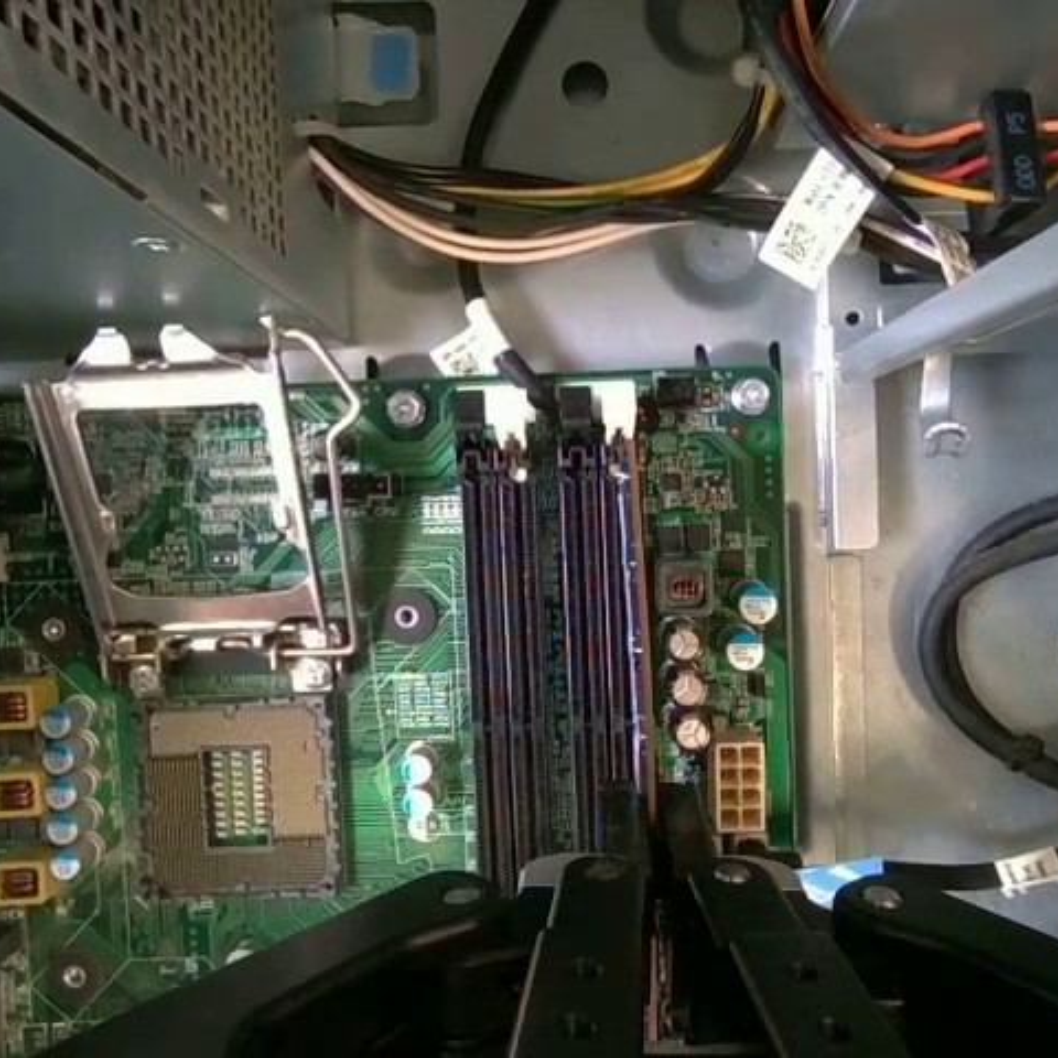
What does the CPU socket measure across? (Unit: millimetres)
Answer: ~40 millimetres
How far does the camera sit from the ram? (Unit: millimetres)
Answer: ~175 millimetres
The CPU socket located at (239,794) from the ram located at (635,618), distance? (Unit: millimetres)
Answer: ~92 millimetres
